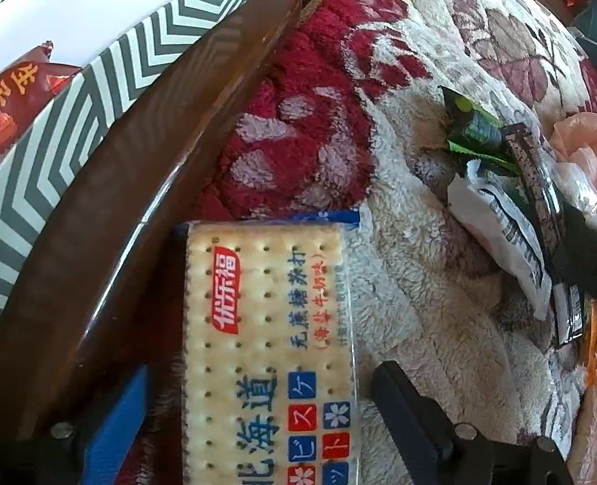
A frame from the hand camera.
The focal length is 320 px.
For this image, determine the depth of the cracker packet near <267, 368>. Measure in meters.
0.092m

Give me the direct distance from the dark wooden rail near <143, 166> to the cracker packet near <267, 368>. Measure in meters.
0.088m

Identify the one closer to the camera: the striped box near <71, 120> or point <467, 398>.
the striped box near <71, 120>

What's the z-distance of the dark wooden rail near <143, 166> from the camera in meters?
0.111m

what is distance between the striped box near <71, 120> and the floral blanket near <448, 52>
Measure in meters.
0.317m

